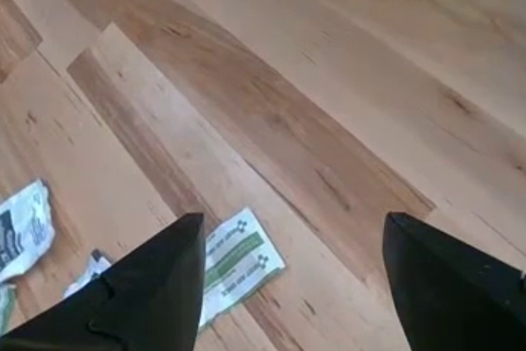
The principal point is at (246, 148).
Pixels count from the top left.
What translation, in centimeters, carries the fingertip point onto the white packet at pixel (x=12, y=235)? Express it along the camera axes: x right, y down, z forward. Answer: -15.0, 3.2, 17.1
